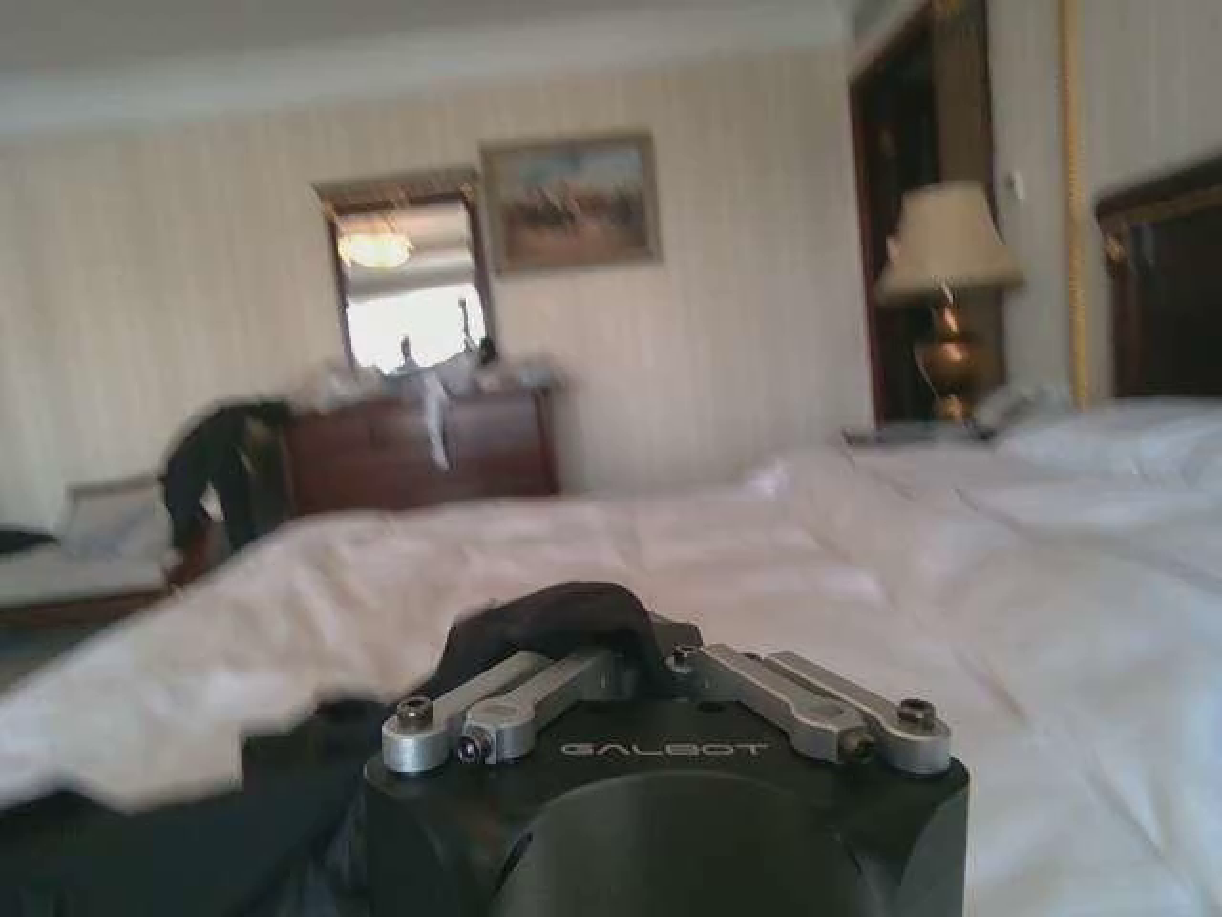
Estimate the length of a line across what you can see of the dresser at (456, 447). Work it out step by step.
True size ≈ 113.6 cm
Edge pixels: (286, 463), (550, 439)
Size in the image = √((550 - 286)² + (463 - 439)²) = 265 px
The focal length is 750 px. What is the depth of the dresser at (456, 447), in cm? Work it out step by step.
Distance from the camera = focal length × true size / size in the image = 750 × 113.6 / 265 = 321.5 cm
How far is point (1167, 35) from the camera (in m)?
1.679
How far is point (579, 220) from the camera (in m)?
3.520
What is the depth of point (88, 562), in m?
2.945
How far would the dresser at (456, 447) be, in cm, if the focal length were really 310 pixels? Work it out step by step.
Distance from the camera = focal length × true size / size in the image = 310 × 113.6 / 265 = 132.9 cm
